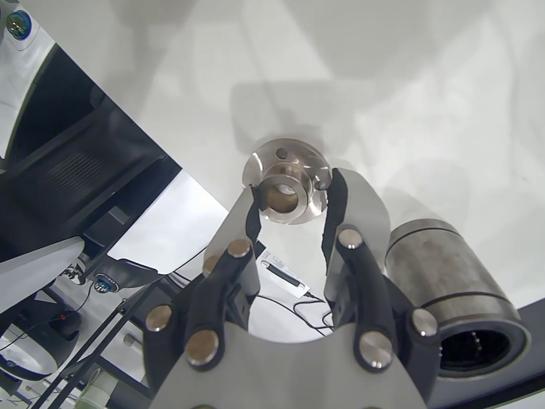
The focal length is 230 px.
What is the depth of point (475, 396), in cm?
53.6
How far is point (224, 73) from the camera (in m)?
0.12
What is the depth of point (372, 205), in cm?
10.4
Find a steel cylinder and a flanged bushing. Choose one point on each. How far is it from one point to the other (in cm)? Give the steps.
Steel cylinder: at (449, 282), depth ≈ 10.1 cm
Flanged bushing: at (286, 176), depth ≈ 11.8 cm
Offset in the image plane ≈ 9.0 cm
Depth offset = 11.8 − 10.1 = 1.7 cm
Distance = √(offset in the image plane² + depth offset²) = √(9.0² + 1.7²) = 9.2 cm
